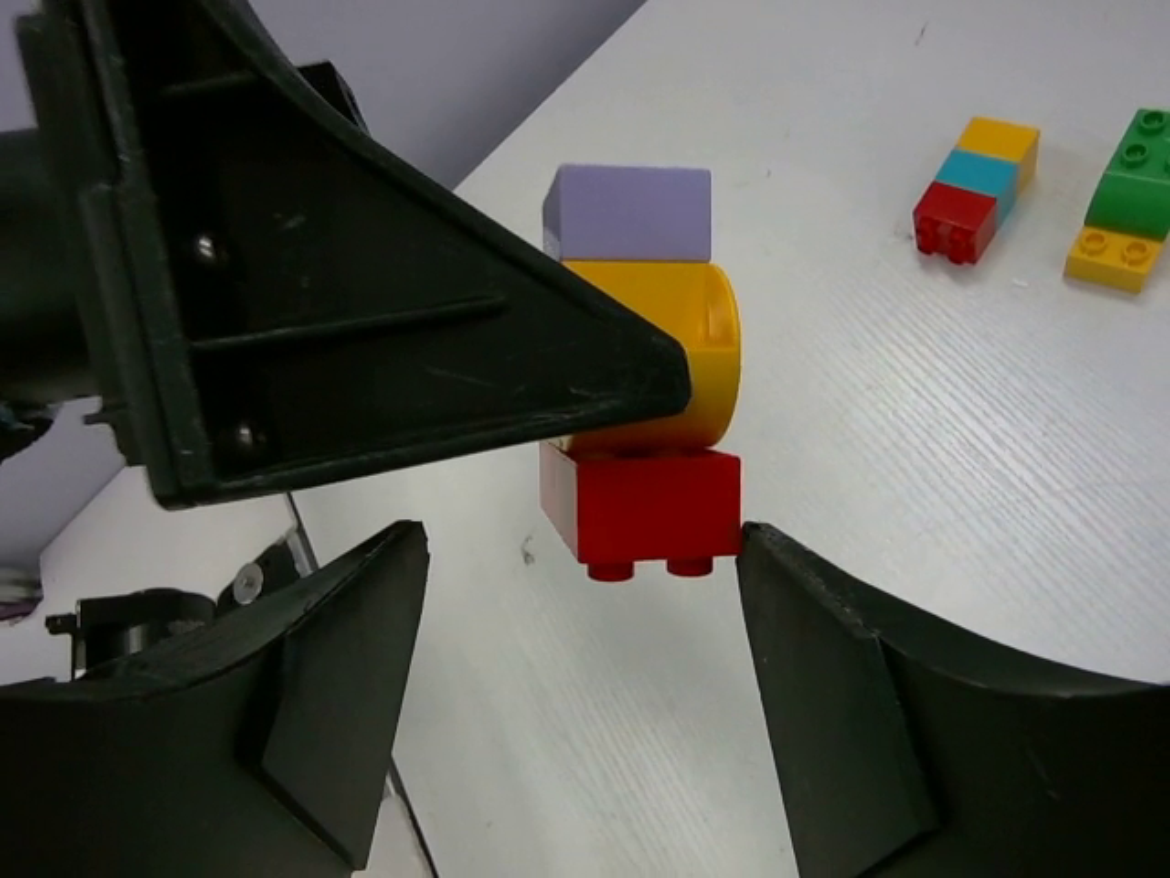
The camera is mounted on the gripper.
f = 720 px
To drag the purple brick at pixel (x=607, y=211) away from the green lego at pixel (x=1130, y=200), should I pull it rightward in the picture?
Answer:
no
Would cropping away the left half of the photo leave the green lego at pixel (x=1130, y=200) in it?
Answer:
yes
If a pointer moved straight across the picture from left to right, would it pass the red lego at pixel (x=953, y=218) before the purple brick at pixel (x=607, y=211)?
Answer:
no
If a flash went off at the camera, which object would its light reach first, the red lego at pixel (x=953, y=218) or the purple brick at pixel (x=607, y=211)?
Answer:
the purple brick
